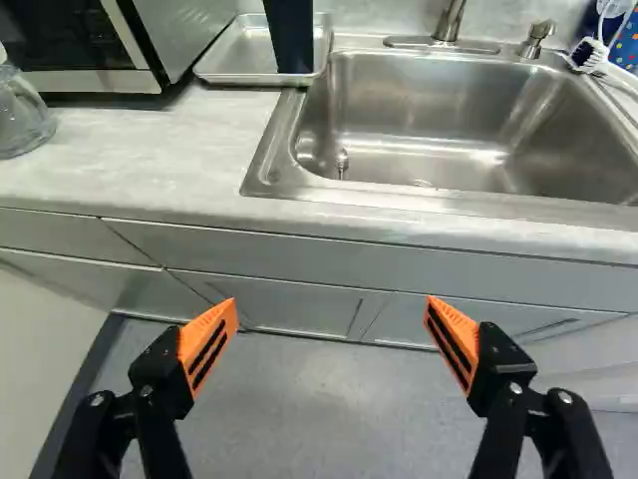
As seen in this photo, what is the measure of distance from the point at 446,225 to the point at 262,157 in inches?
10.25

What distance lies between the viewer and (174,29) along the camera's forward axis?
36.9 centimetres

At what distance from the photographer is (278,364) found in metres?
0.903

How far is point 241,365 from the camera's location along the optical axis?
89.7 cm

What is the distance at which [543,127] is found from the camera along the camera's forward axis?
0.517 m

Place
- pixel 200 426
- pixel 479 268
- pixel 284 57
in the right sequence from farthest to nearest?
1. pixel 200 426
2. pixel 284 57
3. pixel 479 268

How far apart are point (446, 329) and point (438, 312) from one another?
0.012 meters

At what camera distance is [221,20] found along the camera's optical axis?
50.4 cm

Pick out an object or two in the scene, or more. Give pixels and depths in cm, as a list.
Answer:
- tray (239, 59): 49.2 cm
- sink (419, 101): 56.4 cm
- counter (119, 151): 35.0 cm

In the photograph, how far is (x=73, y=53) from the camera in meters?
0.321

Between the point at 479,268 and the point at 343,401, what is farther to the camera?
the point at 343,401

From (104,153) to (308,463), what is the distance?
96.3cm

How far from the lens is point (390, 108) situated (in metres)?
0.583

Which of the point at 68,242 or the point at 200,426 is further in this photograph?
the point at 200,426

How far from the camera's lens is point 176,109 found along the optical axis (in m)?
0.402

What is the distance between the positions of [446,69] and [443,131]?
136 millimetres

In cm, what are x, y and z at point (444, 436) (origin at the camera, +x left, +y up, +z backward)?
(-38.8, -63.4, -80.0)

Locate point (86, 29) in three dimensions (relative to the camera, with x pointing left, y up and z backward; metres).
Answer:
(0.320, 0.289, -0.296)
